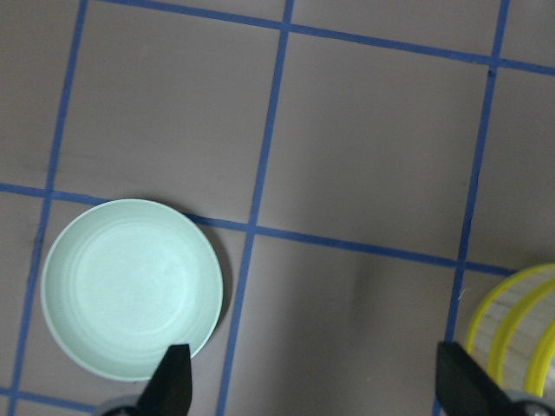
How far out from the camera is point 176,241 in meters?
0.469

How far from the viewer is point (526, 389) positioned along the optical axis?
1.118ft

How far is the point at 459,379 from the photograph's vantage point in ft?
0.425

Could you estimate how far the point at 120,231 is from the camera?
471mm

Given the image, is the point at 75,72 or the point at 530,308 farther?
the point at 75,72

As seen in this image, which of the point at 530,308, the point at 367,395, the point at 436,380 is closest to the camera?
the point at 436,380

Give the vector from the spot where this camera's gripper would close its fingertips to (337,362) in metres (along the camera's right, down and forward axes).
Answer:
(0.053, 0.121, 0.303)

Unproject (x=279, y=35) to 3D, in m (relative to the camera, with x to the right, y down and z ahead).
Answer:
(-0.002, -0.207, 0.481)

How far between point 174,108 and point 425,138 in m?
0.299

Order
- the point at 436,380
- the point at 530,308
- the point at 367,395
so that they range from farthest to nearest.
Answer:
1. the point at 367,395
2. the point at 530,308
3. the point at 436,380

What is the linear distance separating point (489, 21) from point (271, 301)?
1.380 feet

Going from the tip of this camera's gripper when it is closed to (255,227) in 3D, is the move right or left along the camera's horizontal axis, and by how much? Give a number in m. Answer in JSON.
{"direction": "left", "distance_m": 0.042}

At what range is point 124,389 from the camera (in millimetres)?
468

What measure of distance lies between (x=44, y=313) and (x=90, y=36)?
0.329 metres

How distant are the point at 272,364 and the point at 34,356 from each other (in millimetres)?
283

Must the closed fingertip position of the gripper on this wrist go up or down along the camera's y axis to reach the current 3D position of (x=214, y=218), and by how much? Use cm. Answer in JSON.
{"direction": "up", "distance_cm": 4.5}

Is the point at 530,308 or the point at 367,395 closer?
the point at 530,308

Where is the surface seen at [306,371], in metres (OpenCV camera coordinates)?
(0.029, 0.190, 0.464)

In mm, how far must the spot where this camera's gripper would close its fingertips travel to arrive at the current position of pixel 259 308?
315

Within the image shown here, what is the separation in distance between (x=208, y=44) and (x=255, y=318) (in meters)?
0.331

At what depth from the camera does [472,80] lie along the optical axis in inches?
18.61

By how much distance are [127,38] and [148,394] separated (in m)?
0.475

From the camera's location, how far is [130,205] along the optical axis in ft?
1.493

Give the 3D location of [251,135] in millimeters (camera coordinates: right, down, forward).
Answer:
(-35, -85, 476)

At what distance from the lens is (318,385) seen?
0.463 metres

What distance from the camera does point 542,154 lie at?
46.7 cm
